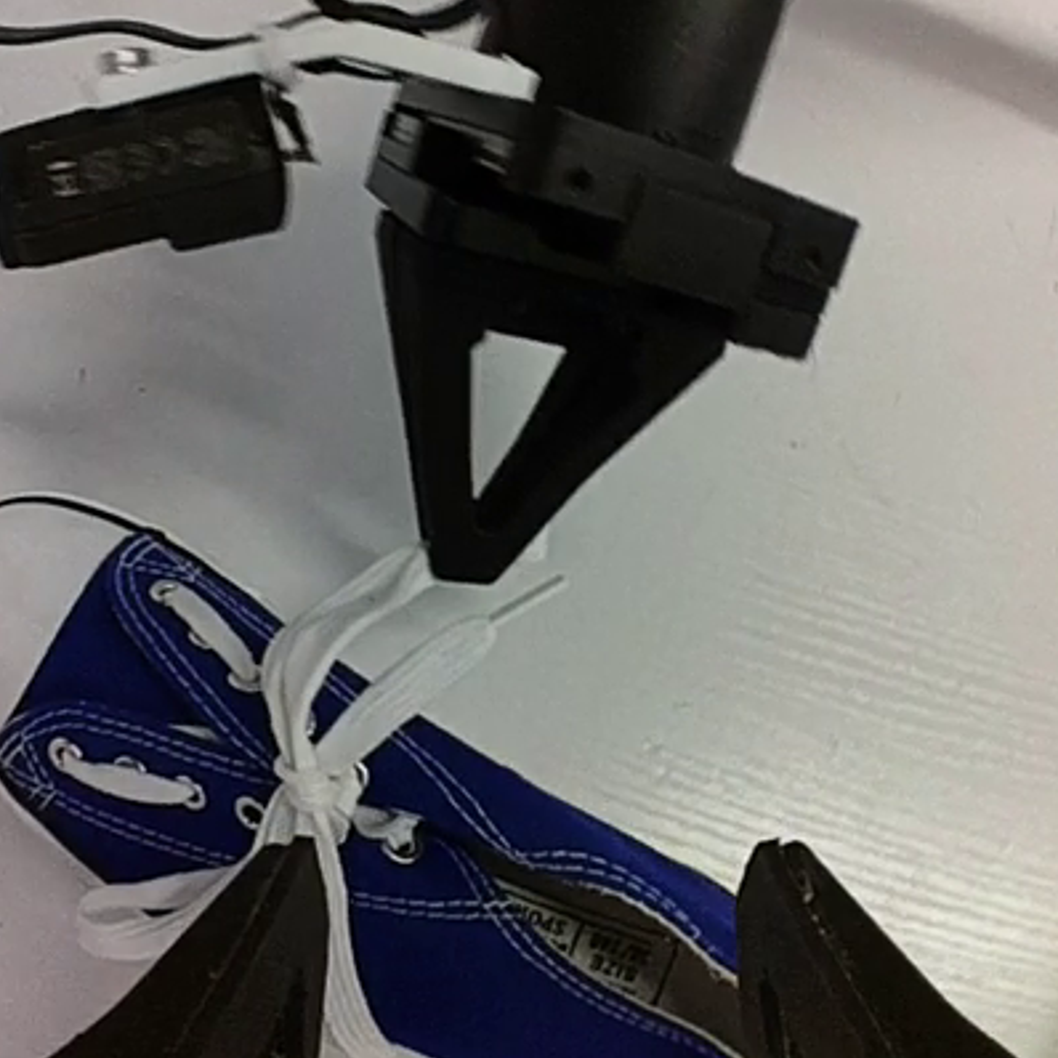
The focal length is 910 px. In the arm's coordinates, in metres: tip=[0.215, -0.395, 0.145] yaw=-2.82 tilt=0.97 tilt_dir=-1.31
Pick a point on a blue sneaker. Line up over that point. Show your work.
Blue sneaker: pixel (184, 732)
Where the gripper would land: (509, 887)
Gap right in the image ≈ -0.074 m
Gap up in the image ≈ 0.030 m
Image right, in the arm's axes = (cos(yaw), sin(yaw)) = (cos(-2.82), sin(-2.82)) = (-0.949, -0.316)
Image up, in the arm's axes = (-sin(yaw), cos(yaw)) = (0.316, -0.949)
Move = gap right × image right + gap up × image up = -0.074 × (-0.949, -0.316) + 0.030 × (0.316, -0.949) = (0.080, -0.005) m
Goal = tip + move = (0.215, -0.395) + (0.080, -0.005) = (0.295, -0.400) m
Distance to move = √(0.080² + (-0.005)²) = 0.080 m
Lined up already (within 0.02 m)? 0.080 ≥ 0.02, so no
